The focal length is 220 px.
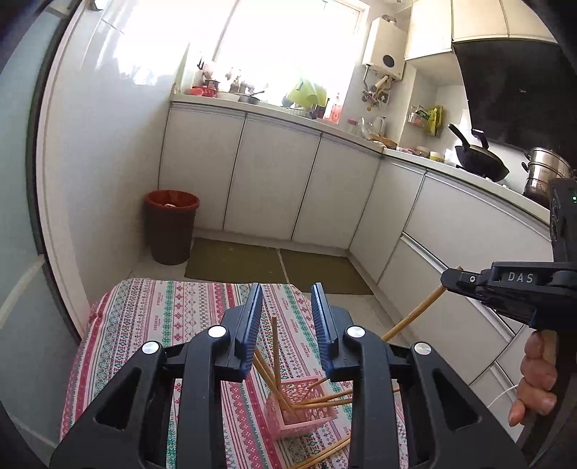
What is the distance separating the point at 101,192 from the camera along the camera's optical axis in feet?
1.53

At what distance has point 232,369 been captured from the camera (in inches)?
2.52

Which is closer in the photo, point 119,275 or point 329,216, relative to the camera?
point 119,275

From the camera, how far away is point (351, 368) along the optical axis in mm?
65

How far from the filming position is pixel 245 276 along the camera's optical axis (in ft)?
3.42

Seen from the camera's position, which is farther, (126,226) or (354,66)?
(354,66)

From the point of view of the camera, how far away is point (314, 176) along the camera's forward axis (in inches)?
46.19

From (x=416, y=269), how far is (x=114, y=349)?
106.4cm

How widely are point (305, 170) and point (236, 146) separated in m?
0.39

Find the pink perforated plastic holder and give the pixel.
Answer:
[301, 410]

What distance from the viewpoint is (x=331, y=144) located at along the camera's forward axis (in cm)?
110.8

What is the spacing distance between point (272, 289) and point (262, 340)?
170mm

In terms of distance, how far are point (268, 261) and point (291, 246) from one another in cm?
21.1

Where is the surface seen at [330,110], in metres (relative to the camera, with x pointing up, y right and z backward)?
(1.002, 0.337, -1.550)

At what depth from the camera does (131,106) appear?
49.1 cm

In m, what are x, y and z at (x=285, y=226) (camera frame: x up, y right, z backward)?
(0.058, -0.020, -1.285)

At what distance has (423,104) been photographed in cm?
127.8

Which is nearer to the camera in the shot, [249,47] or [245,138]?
[245,138]
